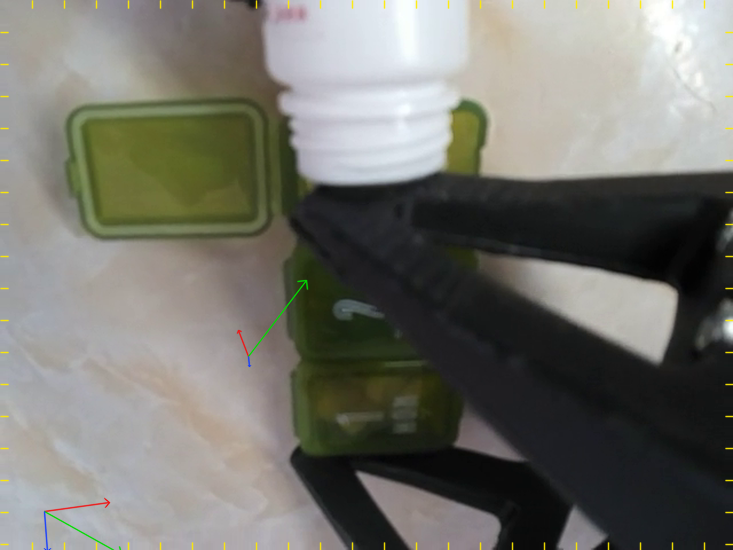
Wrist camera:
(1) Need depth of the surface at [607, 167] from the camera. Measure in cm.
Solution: 14.4 cm from the camera.
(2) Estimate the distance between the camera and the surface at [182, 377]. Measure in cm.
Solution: 15.8 cm, roughly.
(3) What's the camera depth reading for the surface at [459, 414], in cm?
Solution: The depth is 14.3 cm.
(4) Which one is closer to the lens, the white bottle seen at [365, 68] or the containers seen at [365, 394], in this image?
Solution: The white bottle is closer to the camera.
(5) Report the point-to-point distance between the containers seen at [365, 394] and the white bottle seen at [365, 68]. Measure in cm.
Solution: Around 8.2 cm, point to point.
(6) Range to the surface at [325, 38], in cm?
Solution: 7.6 cm, roughly.
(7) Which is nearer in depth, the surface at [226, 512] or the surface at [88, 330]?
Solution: The surface at [88, 330].
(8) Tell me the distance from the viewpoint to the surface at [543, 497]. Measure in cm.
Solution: Close to 15.0 cm.
